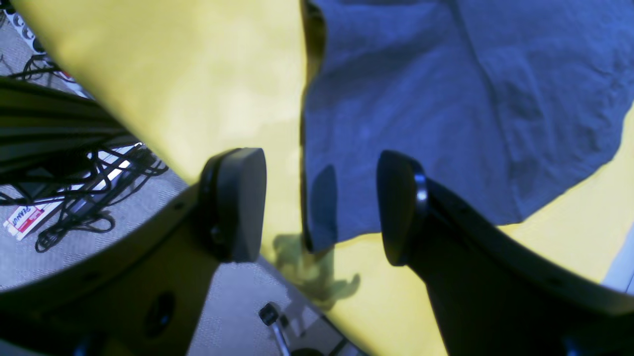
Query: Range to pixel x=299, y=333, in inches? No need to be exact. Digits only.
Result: 39
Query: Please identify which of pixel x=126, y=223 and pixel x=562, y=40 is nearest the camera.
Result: pixel x=562, y=40
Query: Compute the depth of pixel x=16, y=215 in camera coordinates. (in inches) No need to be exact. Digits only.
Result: 24
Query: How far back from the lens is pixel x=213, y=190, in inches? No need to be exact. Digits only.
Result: 3
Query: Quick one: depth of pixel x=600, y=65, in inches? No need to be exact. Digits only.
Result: 10
